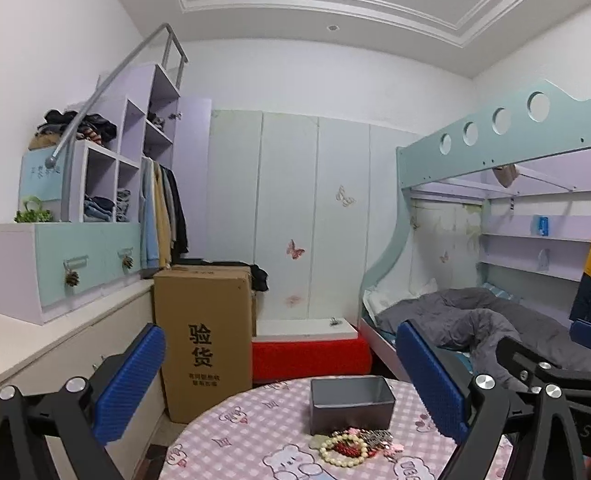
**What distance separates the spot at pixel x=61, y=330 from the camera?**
553 millimeters

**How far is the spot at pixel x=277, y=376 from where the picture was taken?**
1608 millimeters

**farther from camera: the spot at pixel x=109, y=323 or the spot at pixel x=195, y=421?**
the spot at pixel x=109, y=323

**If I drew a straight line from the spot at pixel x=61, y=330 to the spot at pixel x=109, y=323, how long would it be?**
237 millimeters

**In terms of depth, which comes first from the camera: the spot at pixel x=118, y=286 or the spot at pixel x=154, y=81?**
the spot at pixel x=118, y=286

